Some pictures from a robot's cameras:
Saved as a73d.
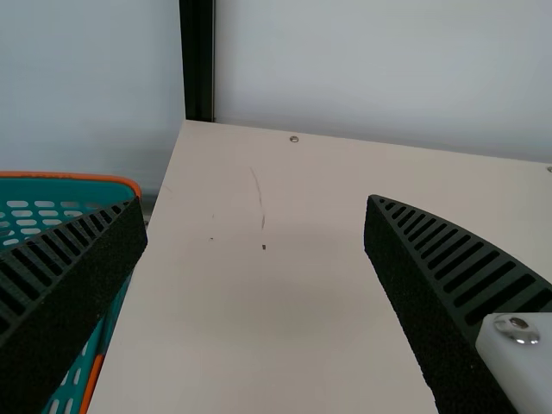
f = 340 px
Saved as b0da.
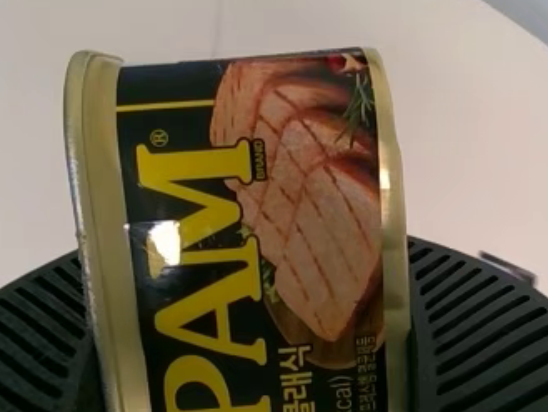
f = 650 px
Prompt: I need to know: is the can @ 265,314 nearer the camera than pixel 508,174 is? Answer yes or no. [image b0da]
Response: Yes.

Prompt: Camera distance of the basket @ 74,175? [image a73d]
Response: 46.7 centimetres.

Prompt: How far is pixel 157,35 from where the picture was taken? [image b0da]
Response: 39.9 centimetres.

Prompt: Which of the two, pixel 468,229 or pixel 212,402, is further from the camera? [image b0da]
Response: Pixel 468,229.

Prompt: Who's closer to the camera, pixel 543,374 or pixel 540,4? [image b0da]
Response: Pixel 543,374.

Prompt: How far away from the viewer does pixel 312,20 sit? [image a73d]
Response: 45.5 centimetres.

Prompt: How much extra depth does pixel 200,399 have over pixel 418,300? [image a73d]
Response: 18.0 centimetres.

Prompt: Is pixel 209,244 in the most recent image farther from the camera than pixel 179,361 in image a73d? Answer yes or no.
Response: No.

